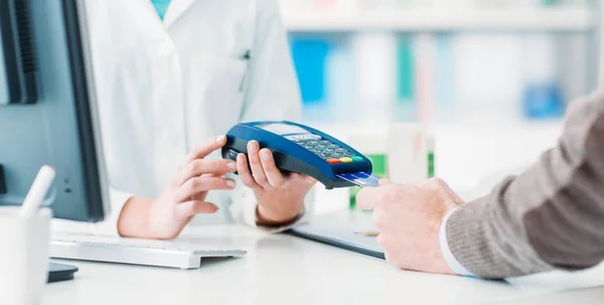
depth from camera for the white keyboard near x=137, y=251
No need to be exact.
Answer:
Estimated at 1.4 m.
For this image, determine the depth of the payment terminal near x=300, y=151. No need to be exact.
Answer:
It's 1.4 m away.
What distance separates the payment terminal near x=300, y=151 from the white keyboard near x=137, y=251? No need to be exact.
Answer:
Roughly 0.2 m in a straight line.
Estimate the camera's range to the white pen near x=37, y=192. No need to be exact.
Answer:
The depth is 1.1 m.
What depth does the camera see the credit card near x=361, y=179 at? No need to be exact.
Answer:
I'd say 1.3 m.
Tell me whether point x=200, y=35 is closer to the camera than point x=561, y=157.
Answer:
no
